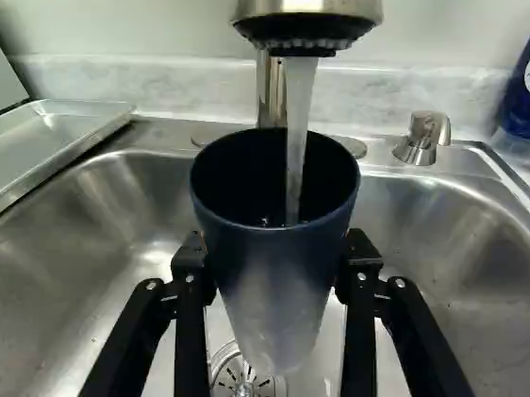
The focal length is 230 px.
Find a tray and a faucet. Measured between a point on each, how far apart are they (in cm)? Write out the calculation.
Tray: pixel (21, 147), depth ≈ 35.5 cm
Faucet: pixel (429, 125), depth ≈ 26.3 cm
Difference in the image plane ≈ 59.4 cm
Depth difference = 35.5 - 26.3 = 9.2 cm
Straight-line distance = √(difference in the image plane² + depth difference²) = √(59.4² + 9.2²) = 60.1 cm
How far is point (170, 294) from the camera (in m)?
0.119
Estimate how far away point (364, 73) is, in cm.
33.4
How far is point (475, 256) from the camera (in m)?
0.269
